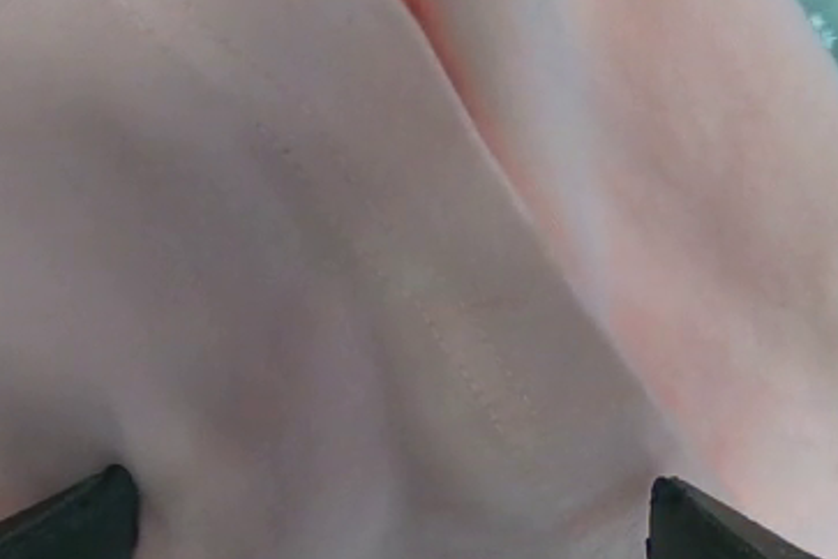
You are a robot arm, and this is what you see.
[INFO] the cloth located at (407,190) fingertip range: 5 centimetres
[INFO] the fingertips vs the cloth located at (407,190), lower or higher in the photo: lower
